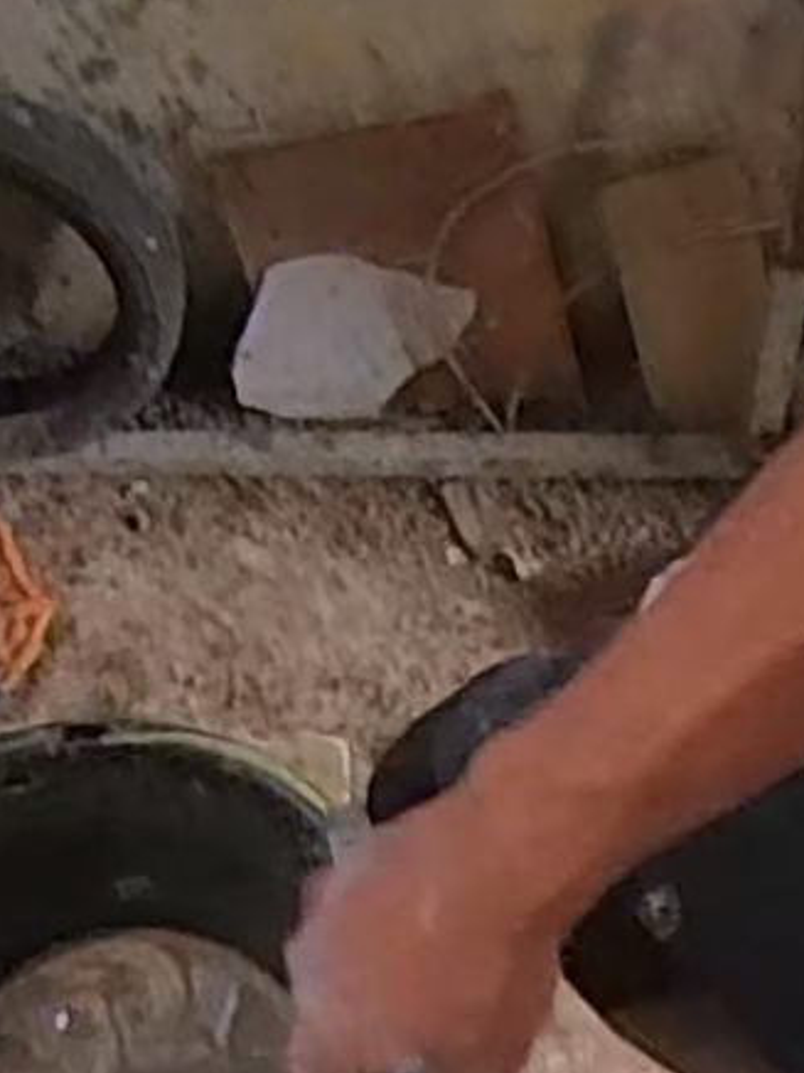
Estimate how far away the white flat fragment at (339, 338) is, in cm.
194.1
